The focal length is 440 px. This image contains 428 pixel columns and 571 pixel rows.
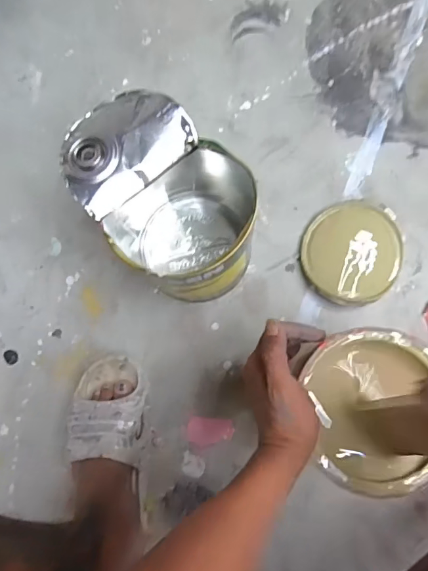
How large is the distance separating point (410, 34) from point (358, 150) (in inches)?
8.49

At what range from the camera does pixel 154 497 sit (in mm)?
629

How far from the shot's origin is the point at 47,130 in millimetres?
707

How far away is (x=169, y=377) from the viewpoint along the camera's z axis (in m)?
0.652

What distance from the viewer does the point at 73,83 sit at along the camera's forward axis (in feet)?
2.379

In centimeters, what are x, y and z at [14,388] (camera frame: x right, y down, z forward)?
(-29.6, 15.3, 65.4)

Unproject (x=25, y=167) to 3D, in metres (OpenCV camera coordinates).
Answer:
(-0.299, -0.188, 0.698)

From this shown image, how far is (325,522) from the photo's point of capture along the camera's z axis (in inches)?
23.74

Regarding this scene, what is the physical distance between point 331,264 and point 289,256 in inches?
2.53

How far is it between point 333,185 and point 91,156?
0.371m

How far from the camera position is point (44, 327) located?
0.673 meters

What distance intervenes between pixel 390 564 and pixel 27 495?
52.1cm

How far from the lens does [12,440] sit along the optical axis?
64.9 cm

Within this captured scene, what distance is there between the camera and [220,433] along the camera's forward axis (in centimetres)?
63.3

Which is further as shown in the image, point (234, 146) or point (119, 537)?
point (234, 146)

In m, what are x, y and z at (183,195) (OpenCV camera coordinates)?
(-0.046, -0.134, 0.658)

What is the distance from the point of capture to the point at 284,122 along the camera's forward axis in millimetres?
702

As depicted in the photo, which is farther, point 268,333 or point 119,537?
point 119,537

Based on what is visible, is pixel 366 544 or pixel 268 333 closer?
pixel 268 333

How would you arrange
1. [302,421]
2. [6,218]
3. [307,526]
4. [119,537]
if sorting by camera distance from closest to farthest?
[302,421]
[119,537]
[307,526]
[6,218]

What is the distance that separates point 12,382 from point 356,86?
0.706 metres

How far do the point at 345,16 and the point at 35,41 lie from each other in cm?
51.4

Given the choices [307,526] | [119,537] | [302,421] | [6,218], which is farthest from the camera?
[6,218]
